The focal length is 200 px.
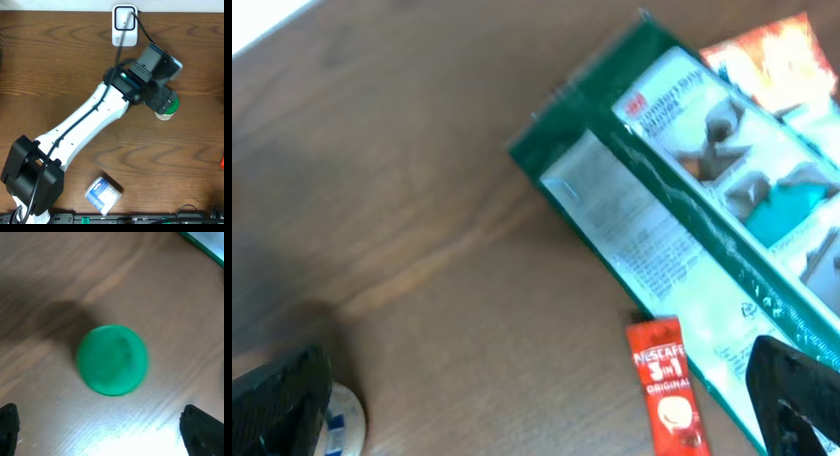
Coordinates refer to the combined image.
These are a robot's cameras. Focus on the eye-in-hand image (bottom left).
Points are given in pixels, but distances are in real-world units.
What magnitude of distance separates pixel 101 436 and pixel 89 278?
20.6 centimetres

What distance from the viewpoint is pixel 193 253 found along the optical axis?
0.31 meters

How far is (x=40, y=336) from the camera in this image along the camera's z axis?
0.828 feet

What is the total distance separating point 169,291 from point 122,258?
0.08 meters

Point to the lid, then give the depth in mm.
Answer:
(112, 359), 175 mm

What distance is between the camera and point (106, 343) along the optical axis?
0.18 metres

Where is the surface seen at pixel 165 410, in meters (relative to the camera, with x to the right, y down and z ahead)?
(0.070, 0.088, 0.271)

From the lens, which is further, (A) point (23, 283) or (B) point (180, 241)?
(B) point (180, 241)

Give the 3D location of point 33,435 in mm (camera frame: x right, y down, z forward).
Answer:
(-94, 111, 237)

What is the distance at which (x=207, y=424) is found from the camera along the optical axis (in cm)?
7.6

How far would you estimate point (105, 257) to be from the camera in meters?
0.28

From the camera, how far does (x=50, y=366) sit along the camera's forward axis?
25.0 cm

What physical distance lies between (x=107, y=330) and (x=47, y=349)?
109 millimetres

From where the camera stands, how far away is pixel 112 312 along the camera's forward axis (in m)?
0.27

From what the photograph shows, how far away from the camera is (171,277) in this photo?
29.8 cm

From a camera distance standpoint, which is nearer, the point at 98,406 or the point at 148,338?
the point at 98,406

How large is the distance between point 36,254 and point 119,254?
0.11 m
